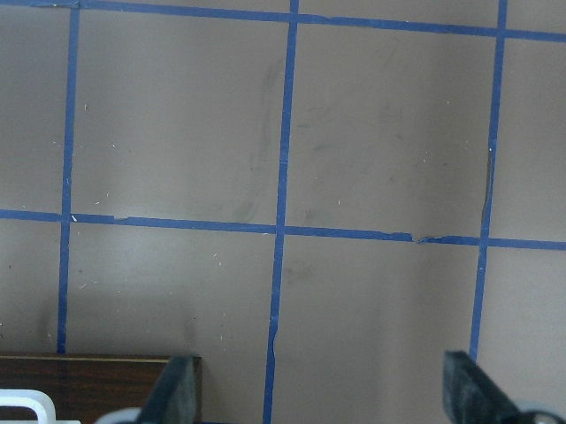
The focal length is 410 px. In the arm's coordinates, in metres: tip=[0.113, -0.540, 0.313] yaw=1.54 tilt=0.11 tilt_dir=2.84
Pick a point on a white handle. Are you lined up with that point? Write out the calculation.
White handle: at (34, 399)
Going straight down, the gripper lands at: (290, 263)
Error right in the picture ≈ -0.223 m
Error up in the picture ≈ -0.097 m
Picture right, in the arm's axes = (cos(yaw), sin(yaw)) = (cos(1.54), sin(1.54)) = (0.031, 1.000)
Picture up, in the arm's axes = (-sin(yaw), cos(yaw)) = (-1.000, 0.031)
Move = error right * picture right + error up * picture up = -0.223 * (0.031, 1.000) + (-0.097) * (-1.000, 0.031) = (0.090, -0.226) m
New position = tip + move = (0.113, -0.540) + (0.090, -0.226) = (0.203, -0.766) m
Length of the move = sqrt(0.090^2 + (-0.226)^2) = 0.243 m
Lined up (within 0.02 m)? 0.243 >= 0.02, so no
